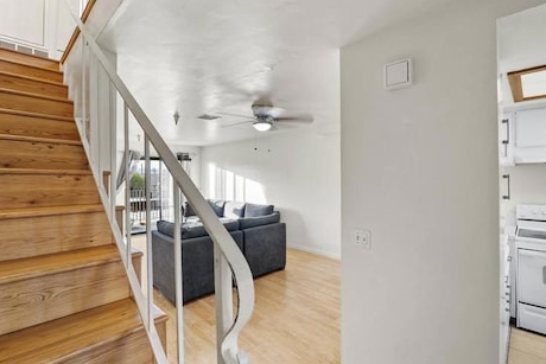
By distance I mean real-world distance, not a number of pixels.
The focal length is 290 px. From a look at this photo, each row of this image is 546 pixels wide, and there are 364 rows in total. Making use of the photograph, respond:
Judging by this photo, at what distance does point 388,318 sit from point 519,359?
5.20ft

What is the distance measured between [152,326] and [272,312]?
2215 millimetres

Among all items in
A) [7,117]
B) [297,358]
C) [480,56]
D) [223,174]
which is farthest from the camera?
[223,174]

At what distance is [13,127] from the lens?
197cm

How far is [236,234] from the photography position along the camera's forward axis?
13.0 feet

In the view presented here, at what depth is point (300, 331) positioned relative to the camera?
108 inches

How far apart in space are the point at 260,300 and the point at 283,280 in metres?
0.76

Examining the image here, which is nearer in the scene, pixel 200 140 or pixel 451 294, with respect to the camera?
pixel 451 294

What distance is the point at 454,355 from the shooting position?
1393mm

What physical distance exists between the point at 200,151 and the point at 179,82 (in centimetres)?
603

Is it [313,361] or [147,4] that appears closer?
[147,4]

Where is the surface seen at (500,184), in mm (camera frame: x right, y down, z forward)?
(1013, 8, 1268)

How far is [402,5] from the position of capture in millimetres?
1338

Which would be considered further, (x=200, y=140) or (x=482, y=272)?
(x=200, y=140)

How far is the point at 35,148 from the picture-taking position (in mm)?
1852

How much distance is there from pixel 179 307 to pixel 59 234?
908 mm

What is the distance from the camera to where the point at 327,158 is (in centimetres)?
539

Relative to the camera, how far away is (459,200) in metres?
1.35

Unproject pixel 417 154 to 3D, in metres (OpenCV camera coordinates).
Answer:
(0.75, -0.14, 1.49)

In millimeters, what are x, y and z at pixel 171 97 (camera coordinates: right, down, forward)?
(-1050, -883, 3014)

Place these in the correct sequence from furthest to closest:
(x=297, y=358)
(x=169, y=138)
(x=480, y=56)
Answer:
(x=169, y=138) > (x=297, y=358) > (x=480, y=56)

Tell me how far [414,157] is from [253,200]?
560 cm

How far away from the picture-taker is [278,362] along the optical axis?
229cm
